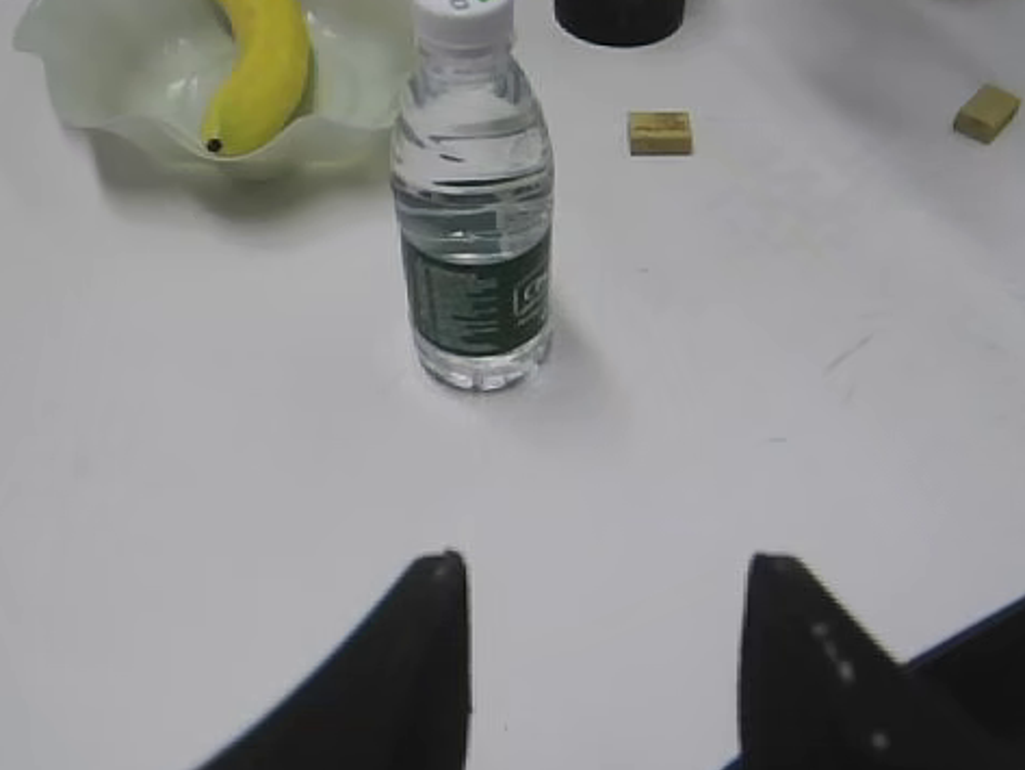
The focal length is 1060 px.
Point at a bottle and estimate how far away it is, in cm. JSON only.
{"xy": [471, 209], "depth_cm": 36.7}
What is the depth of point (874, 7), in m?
0.641
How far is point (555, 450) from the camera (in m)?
0.425
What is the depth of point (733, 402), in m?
0.444
